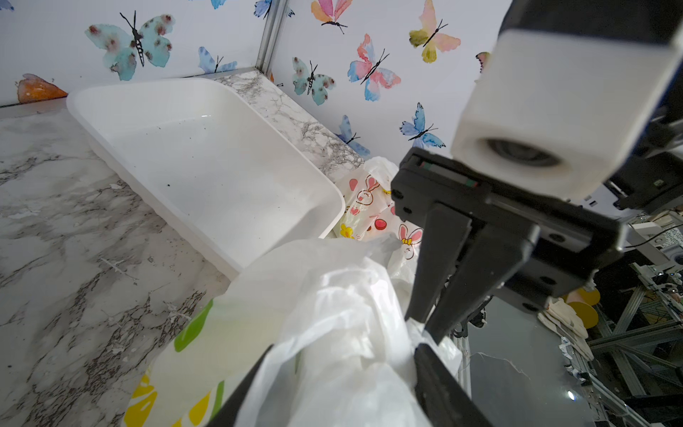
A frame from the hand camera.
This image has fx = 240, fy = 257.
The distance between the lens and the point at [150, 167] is 0.367 m.
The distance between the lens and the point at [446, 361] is 0.114 m.
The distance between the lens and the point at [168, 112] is 0.413 m.
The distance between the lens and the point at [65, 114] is 0.352 m.
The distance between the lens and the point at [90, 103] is 0.310 m.
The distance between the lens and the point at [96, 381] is 0.224 m.
